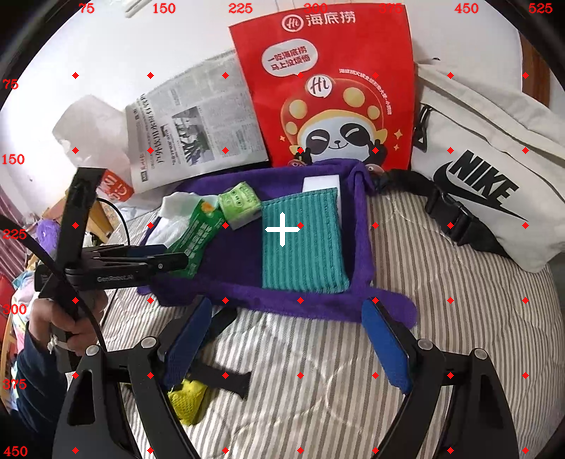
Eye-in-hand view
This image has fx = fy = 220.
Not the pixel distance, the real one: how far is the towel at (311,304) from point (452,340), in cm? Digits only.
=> 15
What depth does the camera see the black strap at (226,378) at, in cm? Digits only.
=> 18
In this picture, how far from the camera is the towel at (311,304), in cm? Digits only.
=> 19
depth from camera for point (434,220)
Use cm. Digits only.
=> 24
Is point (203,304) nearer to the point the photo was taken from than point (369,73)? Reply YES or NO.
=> YES.
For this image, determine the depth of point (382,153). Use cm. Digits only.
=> 28
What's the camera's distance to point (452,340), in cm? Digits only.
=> 15
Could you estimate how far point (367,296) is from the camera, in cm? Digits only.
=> 17
